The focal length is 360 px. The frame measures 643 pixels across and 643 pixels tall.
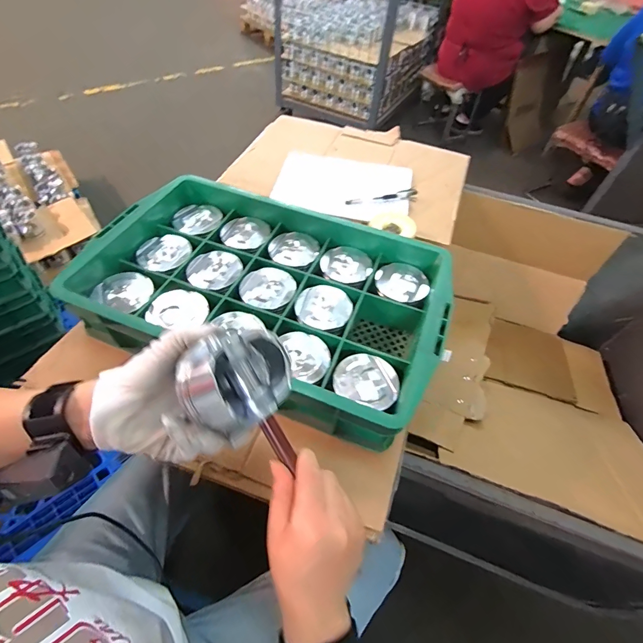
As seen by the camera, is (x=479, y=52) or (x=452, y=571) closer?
(x=452, y=571)

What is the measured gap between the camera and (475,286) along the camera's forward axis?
3.320 ft

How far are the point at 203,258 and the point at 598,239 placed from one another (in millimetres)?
861

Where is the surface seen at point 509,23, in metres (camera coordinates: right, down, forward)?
(0.904, -1.428, 1.747)

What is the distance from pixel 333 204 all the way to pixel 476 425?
54.2 cm

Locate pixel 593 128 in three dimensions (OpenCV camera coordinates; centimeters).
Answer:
(124.3, -88.2, 166.6)

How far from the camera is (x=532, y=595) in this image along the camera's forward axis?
0.844 meters

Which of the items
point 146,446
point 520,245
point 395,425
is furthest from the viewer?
point 520,245

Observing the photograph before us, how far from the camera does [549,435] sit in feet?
2.410

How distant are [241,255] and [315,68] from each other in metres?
2.028

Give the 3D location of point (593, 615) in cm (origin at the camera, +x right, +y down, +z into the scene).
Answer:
(52.1, 56.2, 69.7)

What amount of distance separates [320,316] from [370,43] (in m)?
2.206

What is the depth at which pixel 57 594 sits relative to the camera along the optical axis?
0.859ft

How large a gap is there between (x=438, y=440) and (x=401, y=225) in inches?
16.24

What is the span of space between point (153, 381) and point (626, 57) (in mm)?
2173

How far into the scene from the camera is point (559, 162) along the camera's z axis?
2.020 metres

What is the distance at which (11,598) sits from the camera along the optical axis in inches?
9.30

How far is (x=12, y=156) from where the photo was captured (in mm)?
1660

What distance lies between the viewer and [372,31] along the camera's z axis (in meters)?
2.085

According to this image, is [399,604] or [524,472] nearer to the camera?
[524,472]

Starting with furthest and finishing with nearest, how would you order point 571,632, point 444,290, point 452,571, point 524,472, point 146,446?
1. point 452,571
2. point 571,632
3. point 524,472
4. point 444,290
5. point 146,446

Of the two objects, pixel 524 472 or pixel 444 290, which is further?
pixel 524 472

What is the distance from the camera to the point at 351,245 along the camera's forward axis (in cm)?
62.5
